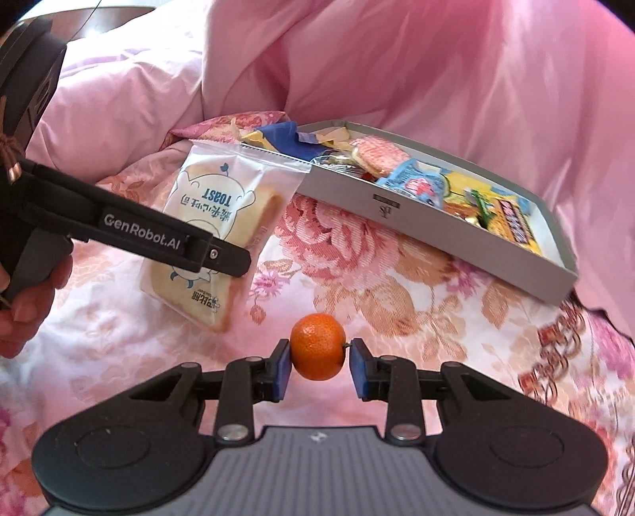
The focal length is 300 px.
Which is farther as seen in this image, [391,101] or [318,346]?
[391,101]

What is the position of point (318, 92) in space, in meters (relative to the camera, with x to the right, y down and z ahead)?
(-0.003, -0.305, 0.418)

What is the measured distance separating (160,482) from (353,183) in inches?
9.13

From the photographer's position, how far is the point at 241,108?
38.4 cm

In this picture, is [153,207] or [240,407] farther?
[153,207]

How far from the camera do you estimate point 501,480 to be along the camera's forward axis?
0.037 meters

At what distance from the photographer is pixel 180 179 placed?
0.182 meters

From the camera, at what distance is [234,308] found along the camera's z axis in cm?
17.3

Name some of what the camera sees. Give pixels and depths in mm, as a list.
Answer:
- flowered bedspread (397,286): 259 mm
- small orange mandarin (318,351): 127 mm
- box (417,222): 225 mm

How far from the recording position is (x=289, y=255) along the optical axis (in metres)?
0.282

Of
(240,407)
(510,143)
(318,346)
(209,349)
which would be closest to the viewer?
(240,407)

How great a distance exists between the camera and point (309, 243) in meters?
0.288

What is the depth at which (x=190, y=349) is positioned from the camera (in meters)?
0.191

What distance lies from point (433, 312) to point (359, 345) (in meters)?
0.149

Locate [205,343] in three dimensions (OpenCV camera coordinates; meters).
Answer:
(-0.083, 0.049, 0.198)

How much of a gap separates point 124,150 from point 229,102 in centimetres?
16.7

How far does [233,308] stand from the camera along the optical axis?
0.564 ft

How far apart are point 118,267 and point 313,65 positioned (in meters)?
0.388
